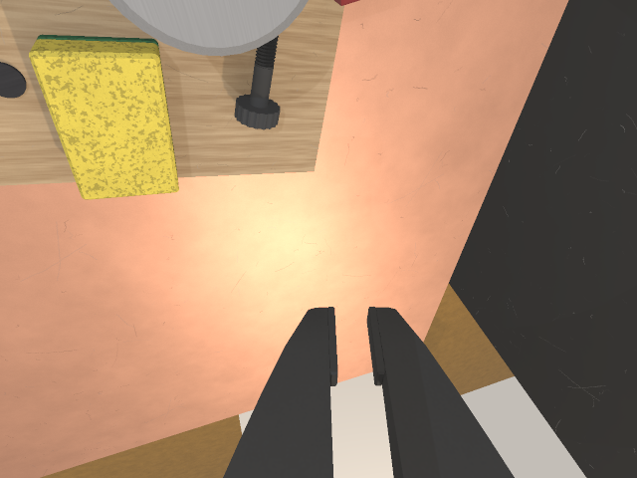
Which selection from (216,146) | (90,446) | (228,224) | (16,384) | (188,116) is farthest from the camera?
(90,446)

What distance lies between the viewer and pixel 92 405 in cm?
45.3

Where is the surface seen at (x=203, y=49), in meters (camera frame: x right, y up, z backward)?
(-0.038, 0.063, -0.126)

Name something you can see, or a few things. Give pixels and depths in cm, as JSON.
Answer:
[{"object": "coin", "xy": [11, 82], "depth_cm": 20.5}, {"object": "bolt", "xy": [259, 103], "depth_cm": 23.8}, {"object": "sponge", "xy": [108, 113], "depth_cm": 20.9}]

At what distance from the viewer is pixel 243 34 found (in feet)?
0.41

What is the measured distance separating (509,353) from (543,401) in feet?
0.29

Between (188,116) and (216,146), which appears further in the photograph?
(216,146)

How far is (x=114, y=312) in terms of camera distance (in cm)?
35.6

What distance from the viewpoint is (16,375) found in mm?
374

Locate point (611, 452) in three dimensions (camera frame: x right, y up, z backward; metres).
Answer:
(0.395, -0.288, -0.510)

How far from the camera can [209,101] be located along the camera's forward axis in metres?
0.25

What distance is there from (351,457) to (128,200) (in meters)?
1.13

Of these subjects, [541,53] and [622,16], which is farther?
[622,16]

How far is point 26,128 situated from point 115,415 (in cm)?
40.2

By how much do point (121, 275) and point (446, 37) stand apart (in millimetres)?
320

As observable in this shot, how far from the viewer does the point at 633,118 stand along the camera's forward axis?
1.302 ft

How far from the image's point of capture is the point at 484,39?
0.28 meters

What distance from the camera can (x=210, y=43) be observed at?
4.91 inches
